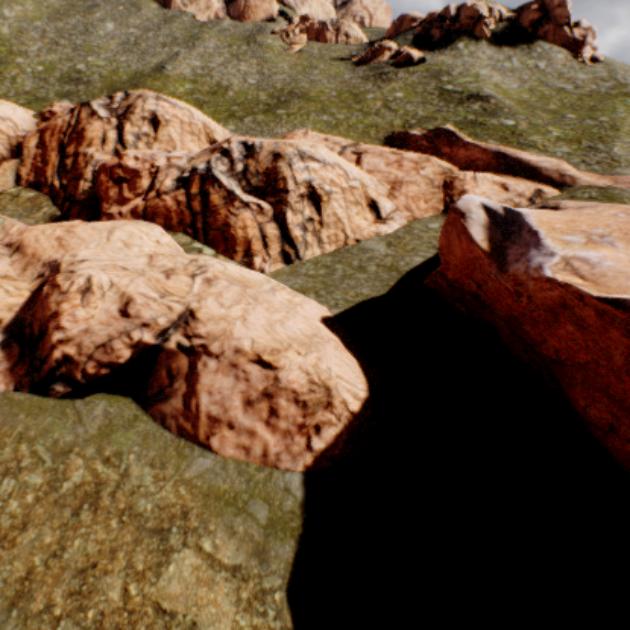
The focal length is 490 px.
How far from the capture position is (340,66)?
68673mm

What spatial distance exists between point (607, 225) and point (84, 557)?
19728mm

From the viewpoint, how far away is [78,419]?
1762cm

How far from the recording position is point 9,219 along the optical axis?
29787 millimetres

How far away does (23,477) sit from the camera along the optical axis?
15730 millimetres

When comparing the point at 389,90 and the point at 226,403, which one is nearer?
the point at 226,403

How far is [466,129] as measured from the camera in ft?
154

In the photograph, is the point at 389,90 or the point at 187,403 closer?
the point at 187,403

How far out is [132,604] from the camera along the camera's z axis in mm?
13022

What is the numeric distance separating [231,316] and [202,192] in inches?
462

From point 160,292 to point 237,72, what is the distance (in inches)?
2234

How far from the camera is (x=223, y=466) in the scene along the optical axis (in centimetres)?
1658

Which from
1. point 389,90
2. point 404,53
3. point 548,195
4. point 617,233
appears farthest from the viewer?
point 404,53

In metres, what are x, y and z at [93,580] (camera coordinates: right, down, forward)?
(-6.06, 7.11, 13.45)

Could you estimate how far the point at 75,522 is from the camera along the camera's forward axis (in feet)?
48.3

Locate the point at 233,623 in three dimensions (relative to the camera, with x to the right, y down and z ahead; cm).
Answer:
(-212, 756, 1279)

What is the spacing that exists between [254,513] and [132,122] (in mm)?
31732

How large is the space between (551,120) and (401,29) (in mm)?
41451

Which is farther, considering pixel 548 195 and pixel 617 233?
pixel 548 195

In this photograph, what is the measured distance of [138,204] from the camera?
2845 centimetres

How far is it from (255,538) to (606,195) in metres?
30.8

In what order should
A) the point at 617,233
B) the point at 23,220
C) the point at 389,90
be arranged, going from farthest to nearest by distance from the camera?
1. the point at 389,90
2. the point at 23,220
3. the point at 617,233

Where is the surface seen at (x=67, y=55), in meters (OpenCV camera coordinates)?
(-37.23, -38.95, 66.05)
